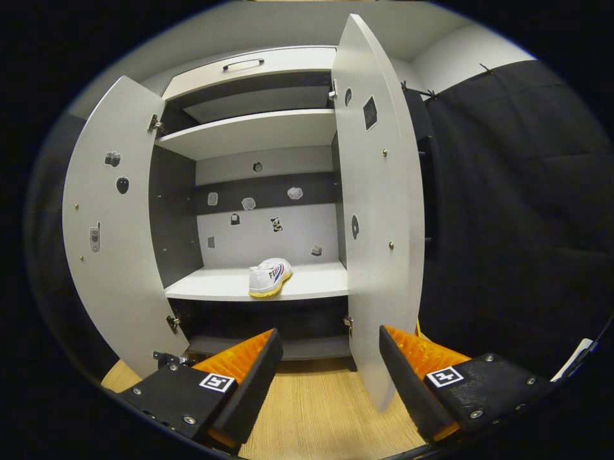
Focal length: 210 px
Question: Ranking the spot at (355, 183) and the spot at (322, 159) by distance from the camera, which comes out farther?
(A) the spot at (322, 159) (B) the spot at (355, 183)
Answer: A

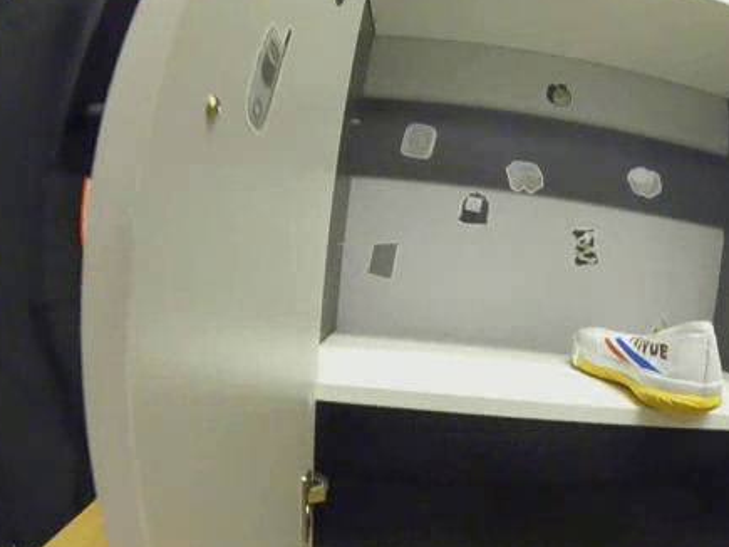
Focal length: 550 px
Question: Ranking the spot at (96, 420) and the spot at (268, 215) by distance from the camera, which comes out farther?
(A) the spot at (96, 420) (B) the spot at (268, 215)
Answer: B

